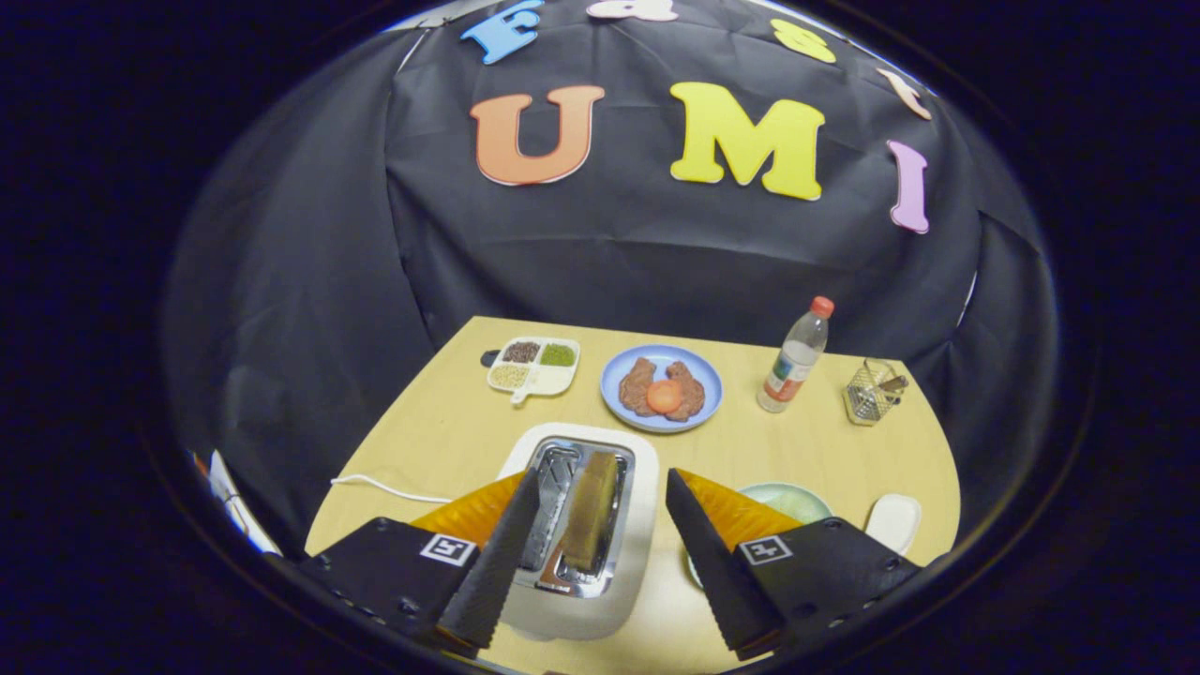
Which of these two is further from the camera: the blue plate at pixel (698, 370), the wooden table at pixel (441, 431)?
blue plate
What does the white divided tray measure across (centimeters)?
16
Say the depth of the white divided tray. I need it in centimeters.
49
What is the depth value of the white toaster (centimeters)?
15
